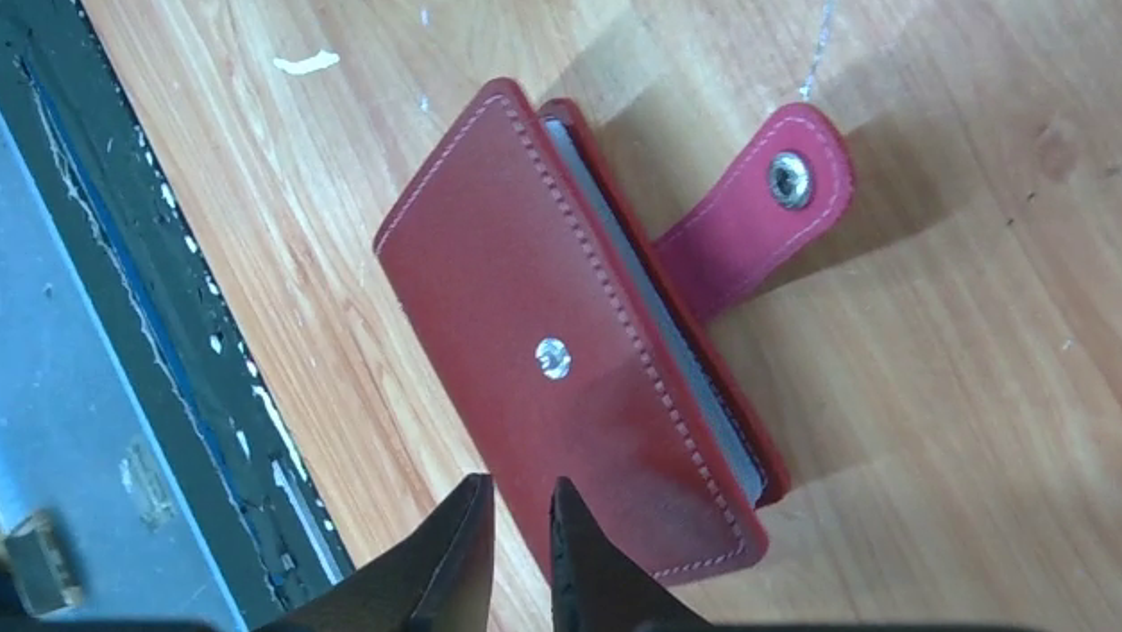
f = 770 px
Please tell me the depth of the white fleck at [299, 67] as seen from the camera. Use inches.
9.4
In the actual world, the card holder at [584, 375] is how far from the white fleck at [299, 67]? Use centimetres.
15.2
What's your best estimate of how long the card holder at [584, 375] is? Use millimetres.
104
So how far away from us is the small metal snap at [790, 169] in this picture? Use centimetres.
12.7
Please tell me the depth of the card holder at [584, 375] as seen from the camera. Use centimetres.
15.7
